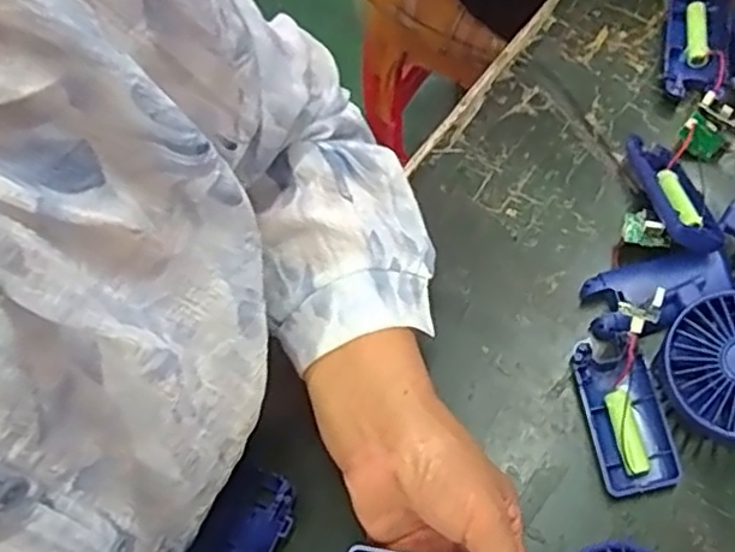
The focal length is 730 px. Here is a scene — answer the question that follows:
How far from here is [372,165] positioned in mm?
425

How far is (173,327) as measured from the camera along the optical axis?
0.32 meters

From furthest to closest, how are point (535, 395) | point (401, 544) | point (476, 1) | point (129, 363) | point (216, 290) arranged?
point (476, 1), point (535, 395), point (401, 544), point (216, 290), point (129, 363)

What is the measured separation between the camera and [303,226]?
40.5 cm

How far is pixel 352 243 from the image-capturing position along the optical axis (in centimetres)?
39.6

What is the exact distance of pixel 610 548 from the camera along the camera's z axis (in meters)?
0.36

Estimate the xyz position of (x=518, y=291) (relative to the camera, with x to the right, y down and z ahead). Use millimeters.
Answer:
(99, 10, 469)

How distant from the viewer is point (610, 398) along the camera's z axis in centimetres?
41.7

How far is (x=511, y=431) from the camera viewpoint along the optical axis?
43.3 centimetres

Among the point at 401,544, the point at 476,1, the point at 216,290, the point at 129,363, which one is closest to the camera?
the point at 129,363

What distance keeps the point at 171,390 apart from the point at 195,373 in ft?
0.10

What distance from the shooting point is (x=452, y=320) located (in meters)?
0.47

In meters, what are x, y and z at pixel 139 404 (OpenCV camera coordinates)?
(-0.087, 0.051, 0.301)

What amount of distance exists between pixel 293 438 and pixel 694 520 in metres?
0.24

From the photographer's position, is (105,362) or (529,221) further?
(529,221)

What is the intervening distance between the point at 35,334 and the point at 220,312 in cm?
8.1

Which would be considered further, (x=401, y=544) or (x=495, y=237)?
(x=495, y=237)

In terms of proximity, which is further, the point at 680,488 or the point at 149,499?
the point at 680,488

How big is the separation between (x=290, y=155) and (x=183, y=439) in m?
0.16

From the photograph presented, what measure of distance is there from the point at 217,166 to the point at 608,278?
0.849 ft

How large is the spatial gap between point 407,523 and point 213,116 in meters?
0.22

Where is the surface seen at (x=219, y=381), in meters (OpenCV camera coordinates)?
(-0.065, 0.048, 0.341)

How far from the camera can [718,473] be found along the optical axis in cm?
40.1
